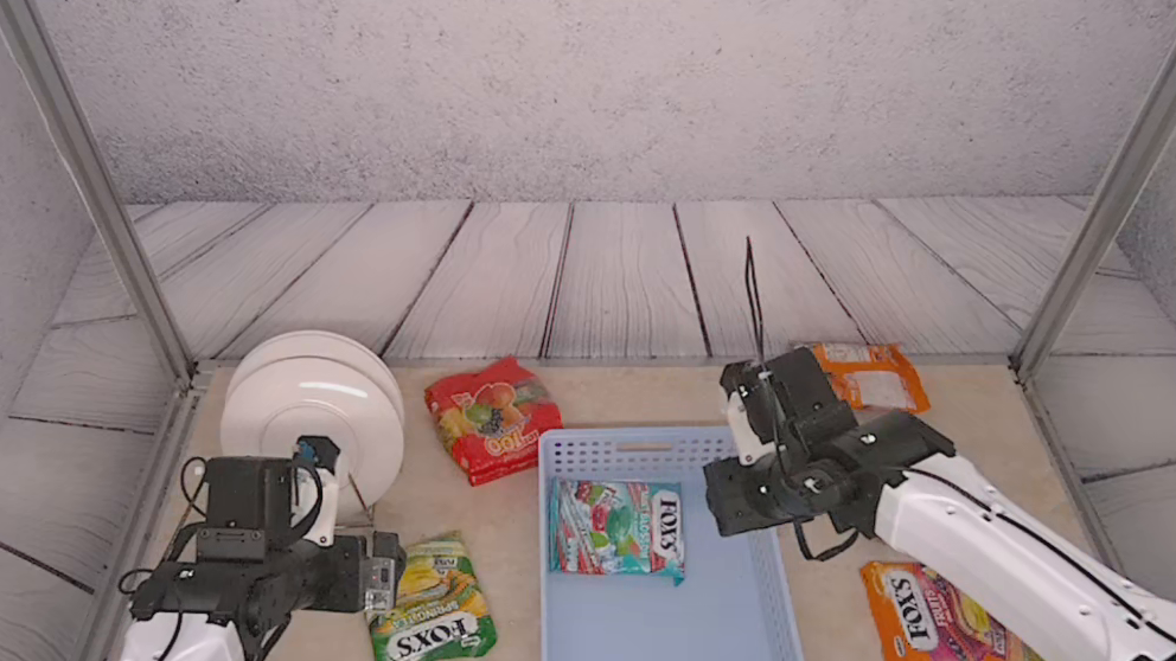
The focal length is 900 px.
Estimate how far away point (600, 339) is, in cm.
123.9
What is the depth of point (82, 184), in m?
1.016
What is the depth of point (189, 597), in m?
0.572
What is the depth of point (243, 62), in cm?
94.9
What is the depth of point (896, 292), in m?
1.182
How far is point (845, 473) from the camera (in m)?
0.596
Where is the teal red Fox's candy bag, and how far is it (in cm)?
(609, 531), 103.3 cm
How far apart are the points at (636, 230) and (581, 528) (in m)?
0.373
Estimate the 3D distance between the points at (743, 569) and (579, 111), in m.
0.543
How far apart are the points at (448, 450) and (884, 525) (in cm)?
62.6
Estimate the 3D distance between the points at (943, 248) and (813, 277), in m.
0.162
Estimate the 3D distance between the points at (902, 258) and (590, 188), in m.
0.413
